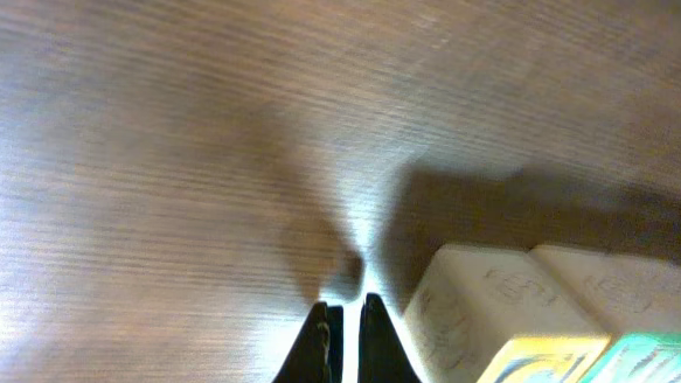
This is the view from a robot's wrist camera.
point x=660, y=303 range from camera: 10.1 cm
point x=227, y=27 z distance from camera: 6.3 cm
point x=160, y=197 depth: 7.5 cm
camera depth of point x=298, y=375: 6.3 cm
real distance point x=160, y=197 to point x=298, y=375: 4.3 cm
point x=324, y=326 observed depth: 8.2 cm
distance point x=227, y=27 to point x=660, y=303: 12.5 cm
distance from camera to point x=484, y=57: 7.6 cm
